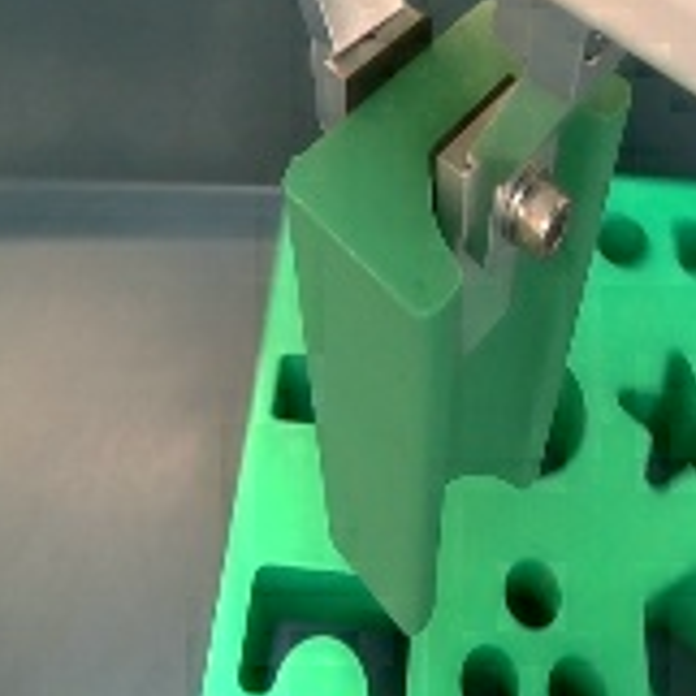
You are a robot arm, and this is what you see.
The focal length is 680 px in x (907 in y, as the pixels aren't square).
<question>How far is the spot at pixel (84, 399) from me, looking through this camera?</question>
<answer>0.362 m</answer>
<question>What distance is the spot at pixel (97, 538) from the camera at?</question>
<answer>0.326 m</answer>
<question>Could you tell me how far apart the spot at pixel (659, 218) and the spot at pixel (28, 317) really are?</question>
<answer>0.342 m</answer>
